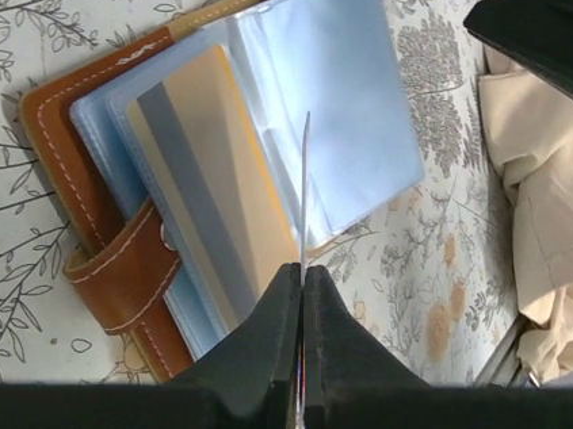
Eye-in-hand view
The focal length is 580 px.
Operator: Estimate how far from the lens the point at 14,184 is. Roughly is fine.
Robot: The point at 14,184 sits 14 cm from the camera.
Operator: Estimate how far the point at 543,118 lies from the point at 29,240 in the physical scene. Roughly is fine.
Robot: The real-world distance between the point at 29,240 and the point at 543,118 is approximately 39 cm.
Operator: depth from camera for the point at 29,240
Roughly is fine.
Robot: The estimated depth of the point at 29,240 from the camera is 14 cm.
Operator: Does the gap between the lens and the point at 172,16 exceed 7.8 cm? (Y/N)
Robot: Y.
